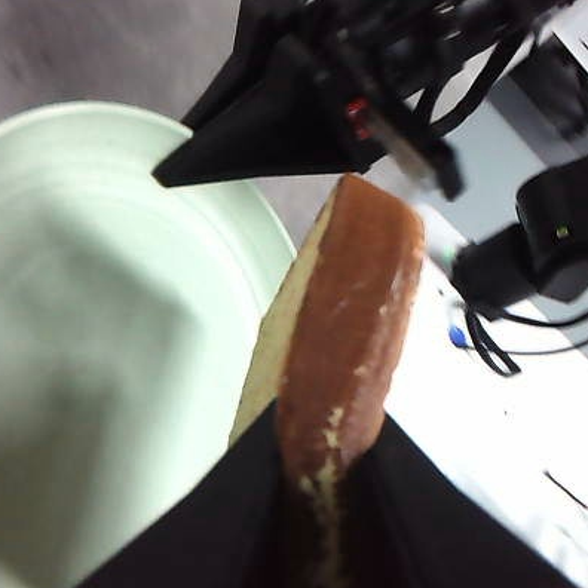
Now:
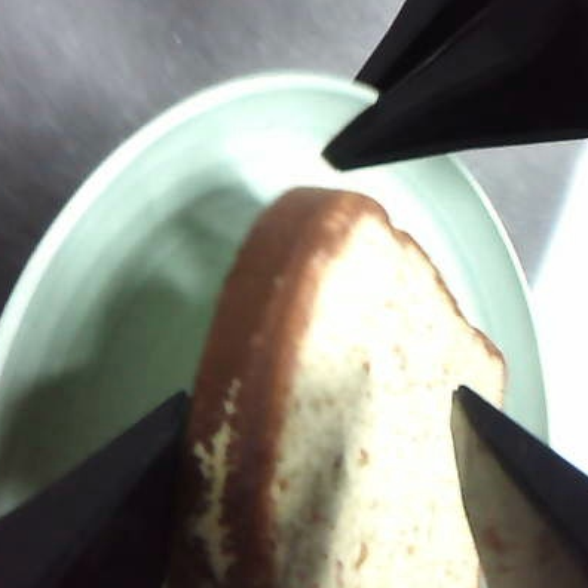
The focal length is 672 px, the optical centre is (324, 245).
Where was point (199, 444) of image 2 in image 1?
moved
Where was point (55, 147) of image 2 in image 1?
out of view
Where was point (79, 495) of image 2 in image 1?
on the gripper
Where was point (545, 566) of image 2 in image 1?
on the gripper
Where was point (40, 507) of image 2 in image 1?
on the gripper
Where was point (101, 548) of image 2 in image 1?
on the gripper
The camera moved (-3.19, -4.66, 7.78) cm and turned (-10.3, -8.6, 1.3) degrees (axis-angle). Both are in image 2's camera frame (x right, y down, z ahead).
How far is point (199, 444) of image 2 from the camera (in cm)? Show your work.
Same point in image 1: it moved, so can't triangulate
Depth by eye ≈ 9.9 cm
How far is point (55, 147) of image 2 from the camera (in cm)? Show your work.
Same point in image 1: out of view, so can't triangulate
Depth by eye ≈ 27.2 cm
